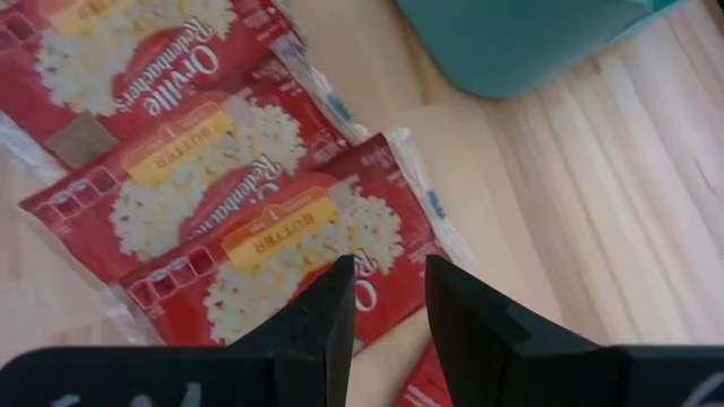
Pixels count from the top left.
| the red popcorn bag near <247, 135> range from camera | 21.5 centimetres. |
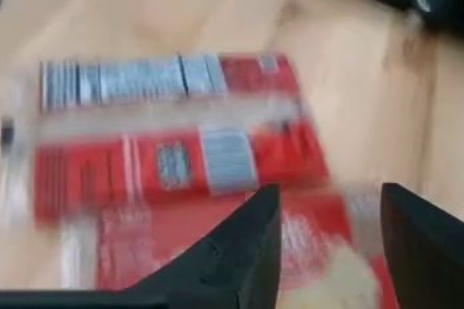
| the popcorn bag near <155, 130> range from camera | 25.5 centimetres. |
